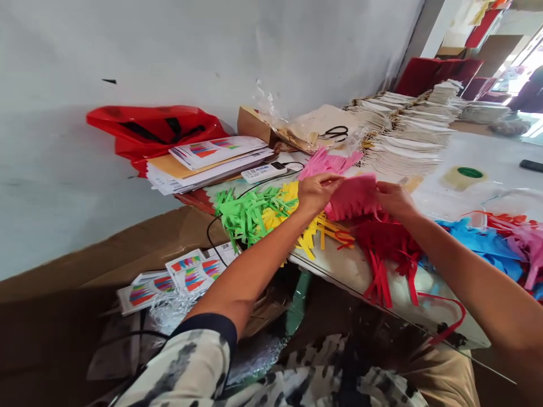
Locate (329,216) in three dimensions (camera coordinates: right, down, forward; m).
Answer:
(0.153, 0.045, 0.443)

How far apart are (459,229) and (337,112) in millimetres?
806

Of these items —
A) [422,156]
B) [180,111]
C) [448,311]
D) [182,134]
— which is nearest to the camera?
[448,311]

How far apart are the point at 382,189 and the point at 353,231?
0.161m

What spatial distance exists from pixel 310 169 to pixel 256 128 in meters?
0.274

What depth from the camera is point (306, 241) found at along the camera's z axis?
1.375ft

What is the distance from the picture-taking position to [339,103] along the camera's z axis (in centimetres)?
126.4

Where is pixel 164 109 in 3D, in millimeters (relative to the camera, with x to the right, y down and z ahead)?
(-293, -355, 598)

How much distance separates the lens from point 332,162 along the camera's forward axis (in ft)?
2.177

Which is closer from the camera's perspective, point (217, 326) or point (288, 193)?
point (217, 326)

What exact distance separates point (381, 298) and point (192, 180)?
0.606 meters

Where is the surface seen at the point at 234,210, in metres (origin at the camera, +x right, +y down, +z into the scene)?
(-0.091, 0.025, 0.502)

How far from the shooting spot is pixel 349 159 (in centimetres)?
63.4

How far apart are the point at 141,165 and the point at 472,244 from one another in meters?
0.930

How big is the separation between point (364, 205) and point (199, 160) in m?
0.505

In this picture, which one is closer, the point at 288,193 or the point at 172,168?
the point at 288,193

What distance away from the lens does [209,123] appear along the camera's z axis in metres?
0.729

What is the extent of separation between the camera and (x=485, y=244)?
28.7cm

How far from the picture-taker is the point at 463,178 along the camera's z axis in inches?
18.48

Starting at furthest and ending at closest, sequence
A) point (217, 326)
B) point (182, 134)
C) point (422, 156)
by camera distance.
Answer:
1. point (182, 134)
2. point (422, 156)
3. point (217, 326)

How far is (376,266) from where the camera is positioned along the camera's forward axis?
1.082 ft

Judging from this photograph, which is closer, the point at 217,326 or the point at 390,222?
the point at 217,326

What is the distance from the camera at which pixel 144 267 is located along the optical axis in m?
0.970
